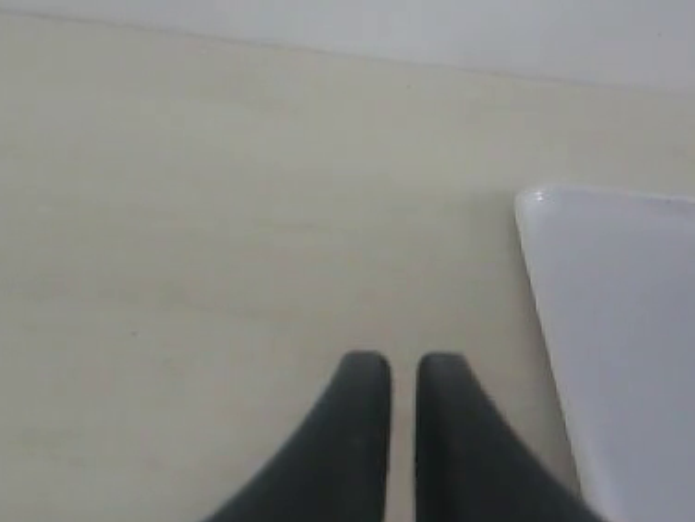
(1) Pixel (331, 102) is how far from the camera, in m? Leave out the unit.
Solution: 0.621
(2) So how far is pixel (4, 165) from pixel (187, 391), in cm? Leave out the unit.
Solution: 20.5
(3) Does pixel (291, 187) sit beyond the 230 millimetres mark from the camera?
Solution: Yes
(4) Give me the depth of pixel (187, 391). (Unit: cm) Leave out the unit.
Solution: 39.0
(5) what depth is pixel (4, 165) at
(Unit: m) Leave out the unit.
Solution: 0.517
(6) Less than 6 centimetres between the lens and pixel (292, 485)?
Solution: No
